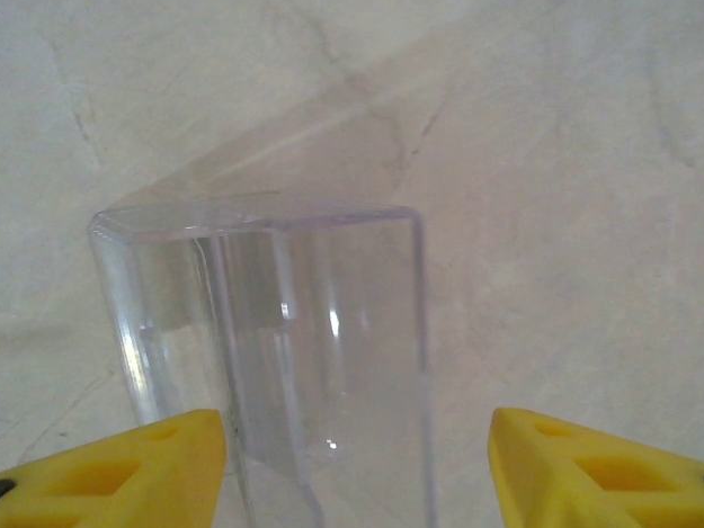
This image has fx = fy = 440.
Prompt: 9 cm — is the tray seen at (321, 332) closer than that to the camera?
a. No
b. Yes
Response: a

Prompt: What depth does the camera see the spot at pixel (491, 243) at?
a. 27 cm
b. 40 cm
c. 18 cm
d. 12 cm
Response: c

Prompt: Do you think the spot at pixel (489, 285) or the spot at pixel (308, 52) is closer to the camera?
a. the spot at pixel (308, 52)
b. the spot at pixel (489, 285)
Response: a

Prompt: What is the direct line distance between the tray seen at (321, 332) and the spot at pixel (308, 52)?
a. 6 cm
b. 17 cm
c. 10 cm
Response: c

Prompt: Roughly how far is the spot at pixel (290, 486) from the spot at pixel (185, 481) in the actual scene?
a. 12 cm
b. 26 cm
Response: a

